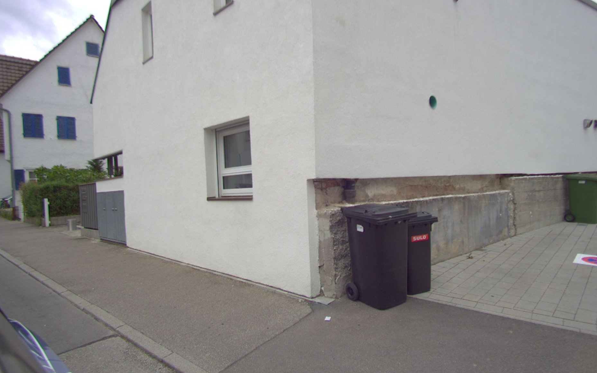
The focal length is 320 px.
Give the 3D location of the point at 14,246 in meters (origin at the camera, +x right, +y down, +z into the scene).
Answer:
(-7.76, 1.59, 8.66)

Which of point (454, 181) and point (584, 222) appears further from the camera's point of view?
point (584, 222)

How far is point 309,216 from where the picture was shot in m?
3.76

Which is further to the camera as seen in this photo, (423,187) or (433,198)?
(423,187)

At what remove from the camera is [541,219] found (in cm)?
677

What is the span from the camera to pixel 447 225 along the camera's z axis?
5.25m

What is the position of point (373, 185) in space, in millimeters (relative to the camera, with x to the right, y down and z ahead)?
(1015, -17, 4385)

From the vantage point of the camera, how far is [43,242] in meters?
9.27

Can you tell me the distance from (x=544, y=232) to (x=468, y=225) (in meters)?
1.84

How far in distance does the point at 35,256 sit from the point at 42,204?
315 inches

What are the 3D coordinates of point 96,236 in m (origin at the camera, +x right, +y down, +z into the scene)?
(-5.75, 1.38, 9.06)

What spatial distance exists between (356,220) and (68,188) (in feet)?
49.0

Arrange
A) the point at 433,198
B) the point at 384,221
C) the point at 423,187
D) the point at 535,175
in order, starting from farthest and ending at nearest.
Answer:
the point at 535,175
the point at 423,187
the point at 433,198
the point at 384,221

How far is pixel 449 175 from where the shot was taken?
539cm

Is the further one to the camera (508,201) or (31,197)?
(31,197)

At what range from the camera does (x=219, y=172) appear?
5.36 meters

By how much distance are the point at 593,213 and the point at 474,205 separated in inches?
147

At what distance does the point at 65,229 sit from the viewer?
12.1 meters

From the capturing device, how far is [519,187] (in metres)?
6.24

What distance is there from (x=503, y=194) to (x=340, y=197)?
3.69 m

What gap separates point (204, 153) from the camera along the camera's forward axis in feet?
17.1

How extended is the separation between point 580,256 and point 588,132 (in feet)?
17.5

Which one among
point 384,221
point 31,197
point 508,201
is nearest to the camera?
point 384,221
